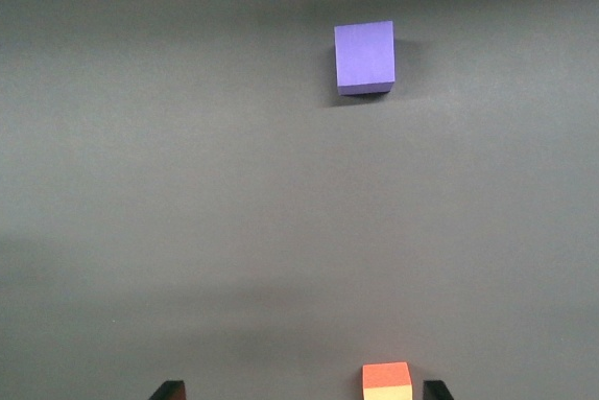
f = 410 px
[request] Camera-wise, the orange block located at (389, 396) or the purple block located at (365, 55), which is closer?
[reply] The purple block
[request] I'm about to grab the purple block located at (365, 55). How wide is it?
[reply] 0.063 m
